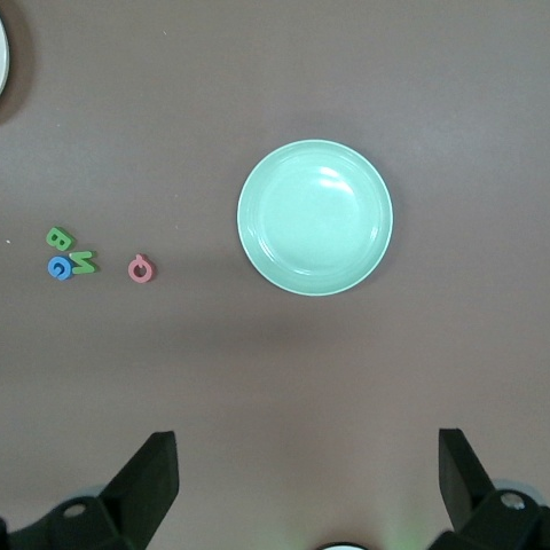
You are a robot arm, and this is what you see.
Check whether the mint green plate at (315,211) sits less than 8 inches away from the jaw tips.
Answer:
No
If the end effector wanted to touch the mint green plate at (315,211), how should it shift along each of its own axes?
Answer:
Left by 0.5 inches, up by 3.8 inches, forward by 17.1 inches
